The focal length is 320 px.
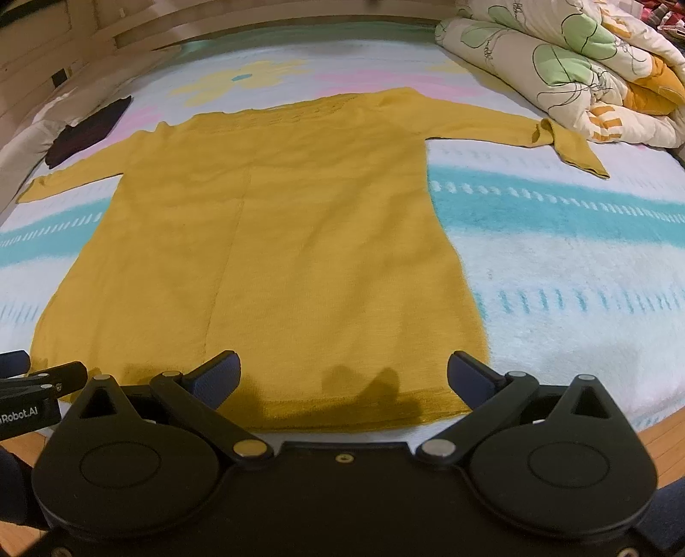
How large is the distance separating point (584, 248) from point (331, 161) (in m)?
0.26

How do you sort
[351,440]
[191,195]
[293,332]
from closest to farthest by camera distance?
[351,440]
[293,332]
[191,195]

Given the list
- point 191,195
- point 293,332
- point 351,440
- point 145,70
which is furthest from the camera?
point 145,70

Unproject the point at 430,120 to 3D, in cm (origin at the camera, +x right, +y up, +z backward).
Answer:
(10.4, 21.5, -35.8)

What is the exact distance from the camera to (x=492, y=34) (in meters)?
0.44

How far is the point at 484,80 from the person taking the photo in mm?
494

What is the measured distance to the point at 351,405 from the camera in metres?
0.16

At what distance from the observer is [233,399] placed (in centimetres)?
16.7

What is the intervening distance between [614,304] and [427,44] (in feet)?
2.73

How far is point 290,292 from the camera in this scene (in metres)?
0.21

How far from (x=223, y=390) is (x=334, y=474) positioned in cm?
7.6

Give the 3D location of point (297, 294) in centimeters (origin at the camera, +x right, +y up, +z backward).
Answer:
(-3.4, -0.4, -20.8)

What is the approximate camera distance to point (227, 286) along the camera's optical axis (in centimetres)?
21.5

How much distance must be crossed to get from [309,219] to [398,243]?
7.6cm

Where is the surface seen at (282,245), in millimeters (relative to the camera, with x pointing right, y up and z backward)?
(-51, 32, -236)

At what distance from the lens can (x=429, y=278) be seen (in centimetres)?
20.9

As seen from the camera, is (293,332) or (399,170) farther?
(399,170)

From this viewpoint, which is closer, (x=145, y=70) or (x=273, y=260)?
(x=273, y=260)

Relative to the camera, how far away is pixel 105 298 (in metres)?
0.21

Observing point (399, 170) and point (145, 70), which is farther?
point (145, 70)

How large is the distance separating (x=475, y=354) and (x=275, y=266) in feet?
0.48

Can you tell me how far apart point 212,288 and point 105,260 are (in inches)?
5.52

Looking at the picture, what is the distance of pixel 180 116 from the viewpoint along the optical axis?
43.4 centimetres
